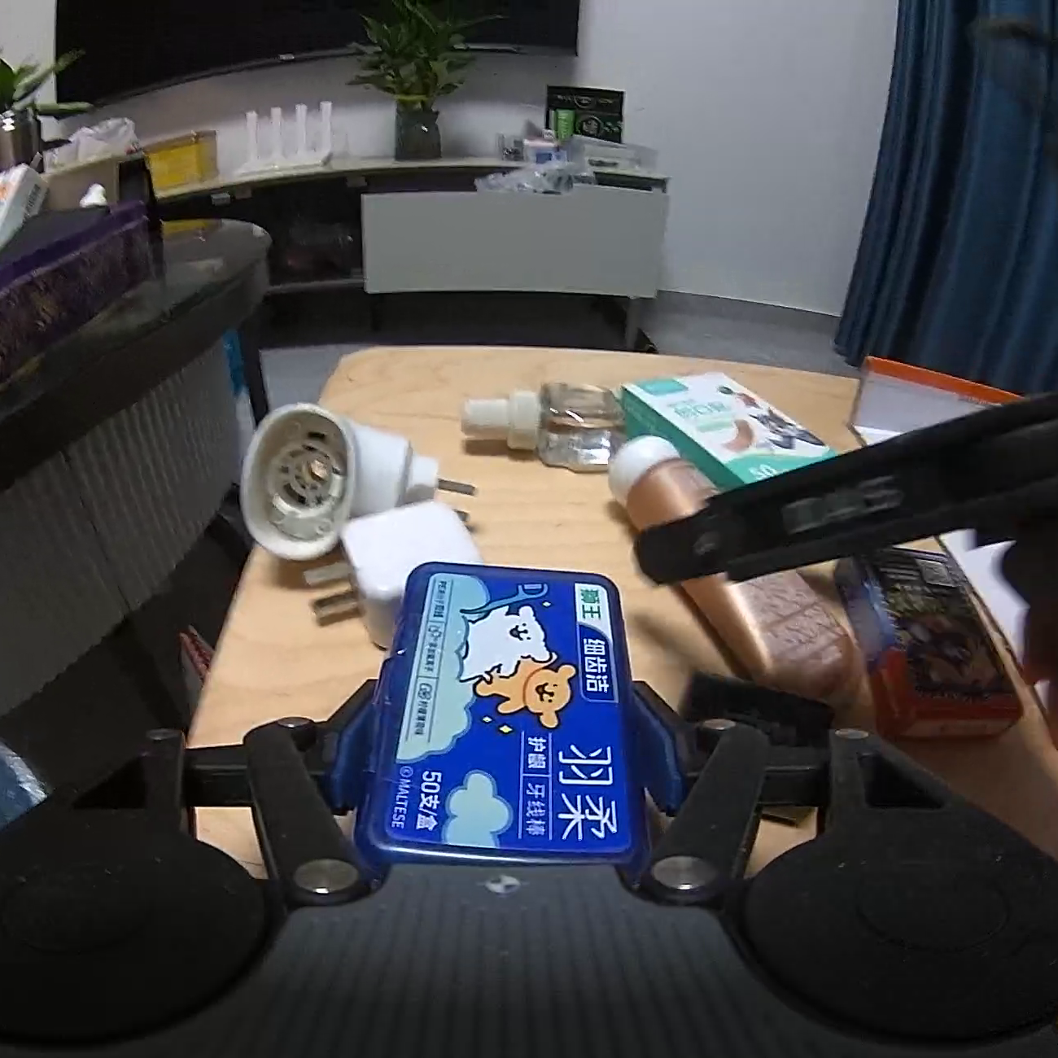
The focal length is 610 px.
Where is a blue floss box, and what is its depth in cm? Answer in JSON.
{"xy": [502, 740], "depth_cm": 12.1}
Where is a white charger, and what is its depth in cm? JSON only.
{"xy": [385, 545], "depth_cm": 19.9}
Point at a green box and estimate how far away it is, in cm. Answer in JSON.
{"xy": [723, 427], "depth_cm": 26.8}
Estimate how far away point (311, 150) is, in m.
1.217
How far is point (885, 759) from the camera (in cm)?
8.1
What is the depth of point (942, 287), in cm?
109.2
